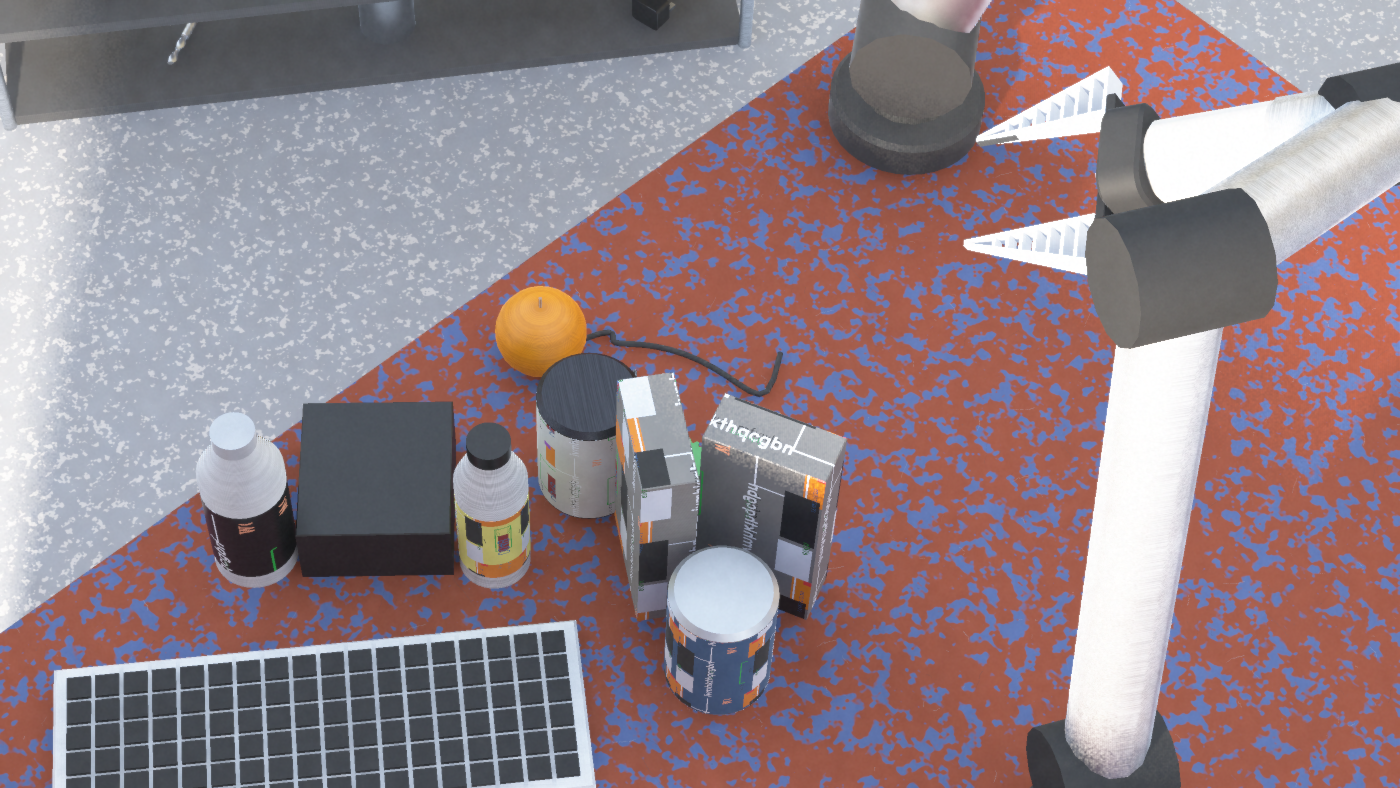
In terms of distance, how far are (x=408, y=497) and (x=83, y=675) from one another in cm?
25.1

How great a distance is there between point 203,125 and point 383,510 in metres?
1.30

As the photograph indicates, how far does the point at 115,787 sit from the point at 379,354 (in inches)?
44.80

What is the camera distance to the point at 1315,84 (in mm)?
3071

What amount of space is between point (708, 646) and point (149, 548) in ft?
1.39

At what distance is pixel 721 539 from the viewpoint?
1773 mm

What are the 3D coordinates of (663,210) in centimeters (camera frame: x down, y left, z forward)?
(-14.4, 2.9, 201.7)

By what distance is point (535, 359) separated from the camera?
188.1cm

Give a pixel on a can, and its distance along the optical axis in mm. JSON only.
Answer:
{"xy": [720, 629], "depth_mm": 1679}

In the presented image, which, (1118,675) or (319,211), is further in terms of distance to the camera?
(319,211)

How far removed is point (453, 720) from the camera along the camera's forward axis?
1.74 meters

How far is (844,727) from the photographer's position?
1.76m

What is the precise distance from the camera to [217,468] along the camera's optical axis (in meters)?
1.71

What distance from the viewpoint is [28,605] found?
2605 millimetres

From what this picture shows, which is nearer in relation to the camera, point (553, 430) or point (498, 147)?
point (553, 430)

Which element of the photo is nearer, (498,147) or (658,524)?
(658,524)

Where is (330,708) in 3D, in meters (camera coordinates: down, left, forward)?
(0.213, 0.250, 1.740)

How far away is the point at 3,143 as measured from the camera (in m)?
2.95
